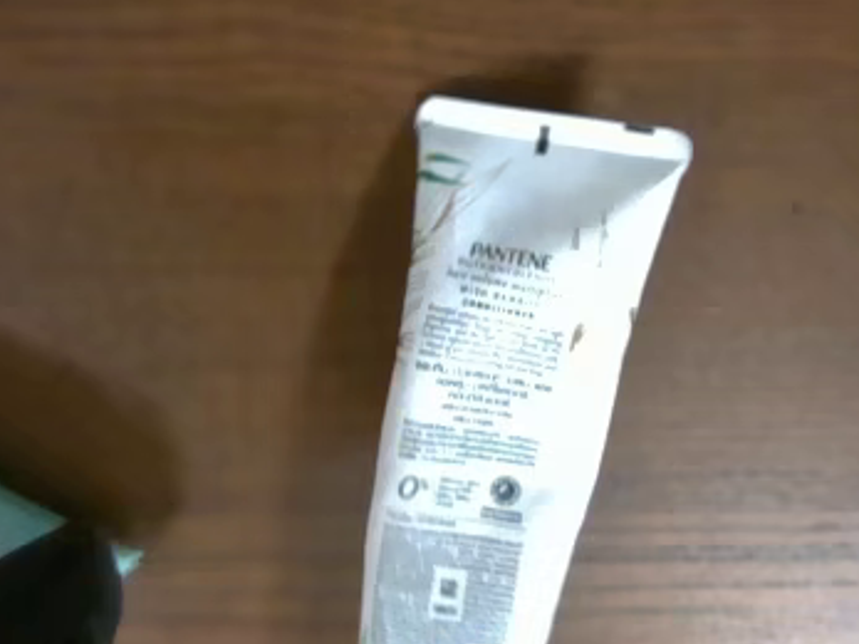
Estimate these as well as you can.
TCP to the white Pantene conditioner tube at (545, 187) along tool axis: 11.4 centimeters
